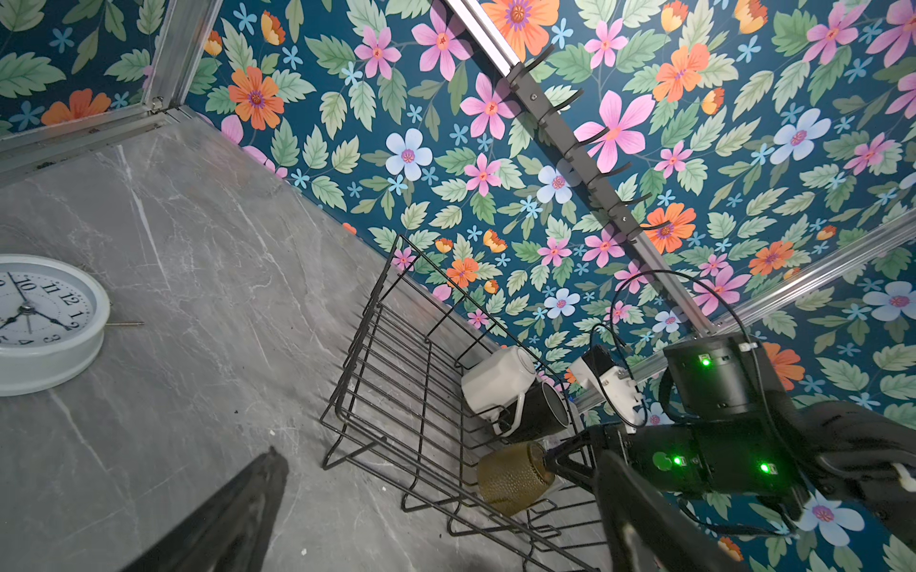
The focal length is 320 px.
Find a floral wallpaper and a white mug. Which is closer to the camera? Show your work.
Floral wallpaper: pixel (78, 48), depth ≈ 37.5 cm
White mug: pixel (497, 382), depth ≈ 51.4 cm
Compare the depths: 37.5 < 51.4
Answer: floral wallpaper
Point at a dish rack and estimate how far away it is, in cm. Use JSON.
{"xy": [402, 420], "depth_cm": 45.7}
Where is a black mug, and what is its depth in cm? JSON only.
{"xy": [545, 420], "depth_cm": 52.8}
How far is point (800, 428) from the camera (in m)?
0.248
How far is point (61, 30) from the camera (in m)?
0.347
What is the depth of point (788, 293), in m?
0.763
